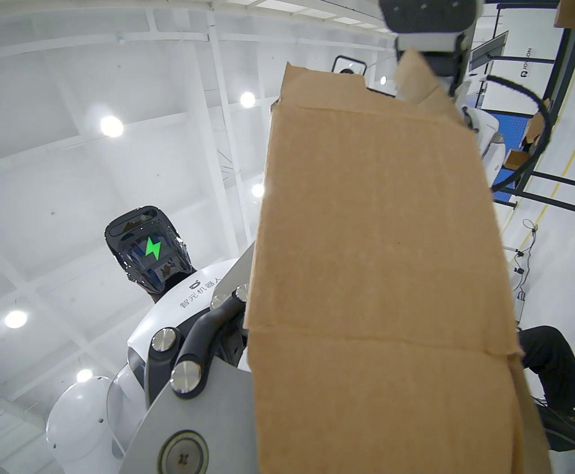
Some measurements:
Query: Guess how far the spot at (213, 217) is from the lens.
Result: About 336.4 centimeters
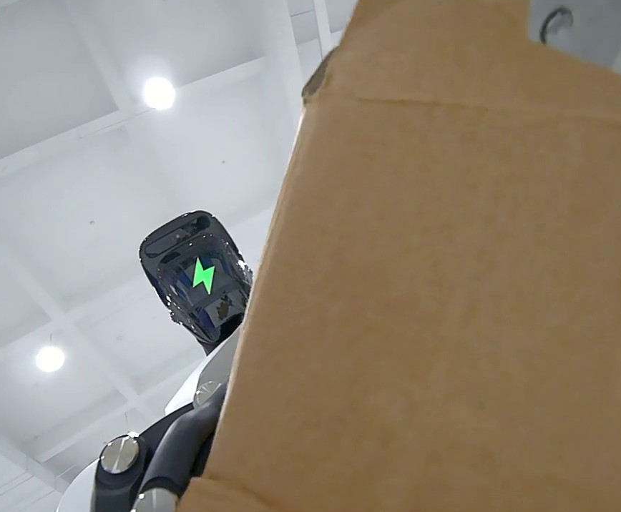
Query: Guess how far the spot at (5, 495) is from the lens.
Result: About 344.0 centimeters
